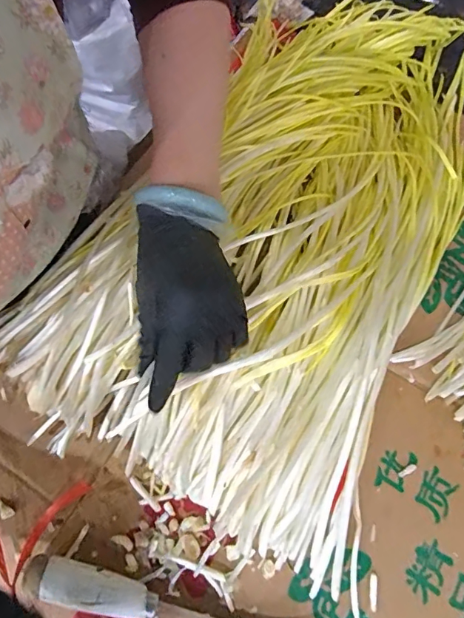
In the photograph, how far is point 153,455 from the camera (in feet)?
1.16

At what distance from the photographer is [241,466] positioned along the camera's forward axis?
0.34 metres

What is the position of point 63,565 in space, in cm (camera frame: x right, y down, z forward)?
(-12.0, 18.2, 32.3)

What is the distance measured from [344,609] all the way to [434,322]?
0.24m

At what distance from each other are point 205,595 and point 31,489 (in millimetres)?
157

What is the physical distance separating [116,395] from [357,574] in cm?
22.6

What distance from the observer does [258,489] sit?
1.090 feet

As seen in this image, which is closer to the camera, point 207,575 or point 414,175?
point 207,575

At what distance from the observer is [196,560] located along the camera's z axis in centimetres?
33.5

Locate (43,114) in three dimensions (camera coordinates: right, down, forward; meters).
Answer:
(-0.095, -0.098, 0.218)

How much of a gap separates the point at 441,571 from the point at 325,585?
0.282 ft

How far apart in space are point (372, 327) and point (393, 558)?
174 millimetres

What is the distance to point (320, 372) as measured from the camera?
0.37 metres

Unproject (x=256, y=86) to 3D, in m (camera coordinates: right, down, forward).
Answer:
(0.023, -0.208, 0.405)

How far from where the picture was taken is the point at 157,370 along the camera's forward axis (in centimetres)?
29.8

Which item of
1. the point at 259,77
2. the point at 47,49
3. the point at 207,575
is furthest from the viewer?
the point at 259,77

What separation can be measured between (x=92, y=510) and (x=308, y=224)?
0.988 ft

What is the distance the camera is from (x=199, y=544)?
1.116ft

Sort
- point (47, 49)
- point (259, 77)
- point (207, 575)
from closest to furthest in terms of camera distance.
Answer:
point (47, 49), point (207, 575), point (259, 77)

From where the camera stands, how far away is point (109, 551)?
34.1 cm

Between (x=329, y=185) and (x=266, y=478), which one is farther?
(x=329, y=185)

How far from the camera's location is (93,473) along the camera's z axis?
0.36 m

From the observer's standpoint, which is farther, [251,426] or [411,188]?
[411,188]
